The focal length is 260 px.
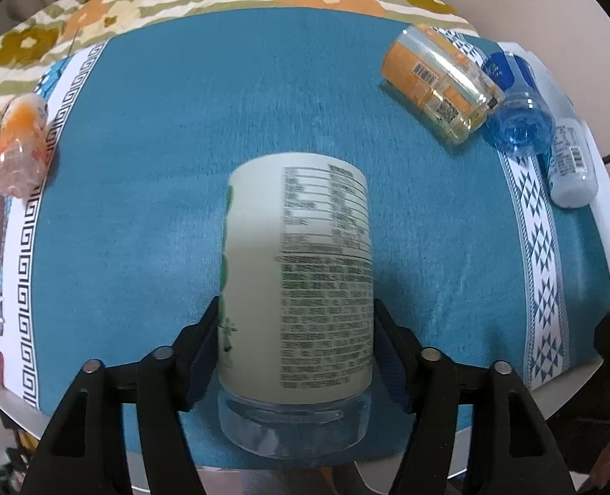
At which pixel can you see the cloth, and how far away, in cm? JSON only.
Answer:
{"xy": [151, 230], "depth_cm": 13.9}

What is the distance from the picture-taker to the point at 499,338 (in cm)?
14.5

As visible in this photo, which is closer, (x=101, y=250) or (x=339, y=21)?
(x=101, y=250)

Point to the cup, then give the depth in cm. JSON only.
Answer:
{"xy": [296, 271], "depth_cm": 8.2}

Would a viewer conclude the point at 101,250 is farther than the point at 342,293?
Yes

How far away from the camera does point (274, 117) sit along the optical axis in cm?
16.0

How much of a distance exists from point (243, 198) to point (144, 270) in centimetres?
8.9

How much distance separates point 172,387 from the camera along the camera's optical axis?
6.4 centimetres

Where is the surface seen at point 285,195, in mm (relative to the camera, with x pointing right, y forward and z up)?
(-7, 87, 18)

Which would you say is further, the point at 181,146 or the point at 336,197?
the point at 181,146

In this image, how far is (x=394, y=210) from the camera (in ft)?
0.51

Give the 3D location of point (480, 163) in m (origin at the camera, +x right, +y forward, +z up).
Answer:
(0.142, 0.169, 0.066)

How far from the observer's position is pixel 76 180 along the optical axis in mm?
138

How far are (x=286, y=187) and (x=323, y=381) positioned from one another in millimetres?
66

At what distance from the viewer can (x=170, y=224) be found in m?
0.14

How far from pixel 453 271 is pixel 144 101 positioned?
260 mm

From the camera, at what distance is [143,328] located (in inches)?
5.01

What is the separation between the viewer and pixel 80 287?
12.6 cm

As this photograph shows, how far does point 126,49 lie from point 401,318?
352 millimetres
